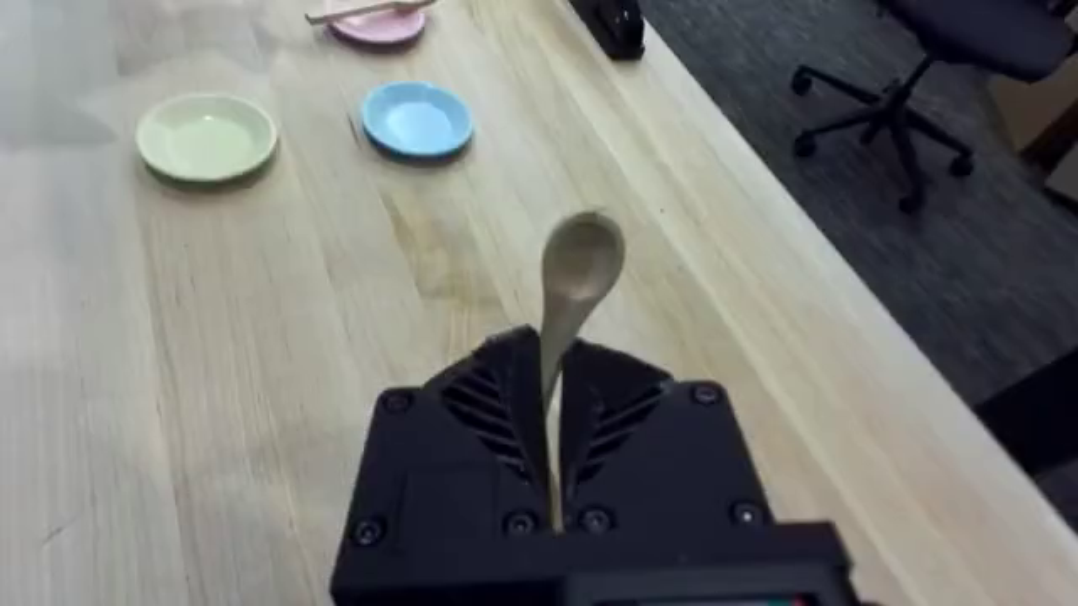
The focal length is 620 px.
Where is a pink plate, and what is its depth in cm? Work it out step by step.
Location: (391, 26)
Opposite edges: (330, 27), (423, 27)
Span in the image = 423 − 330 = 93 px
Real span ≈ 7.1 cm
Depth = focal length × real span / span in the image = 620 × 7.1 / 93 = 47.3 cm
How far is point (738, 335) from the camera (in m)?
0.403
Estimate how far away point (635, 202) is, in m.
0.454
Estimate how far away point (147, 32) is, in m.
0.442
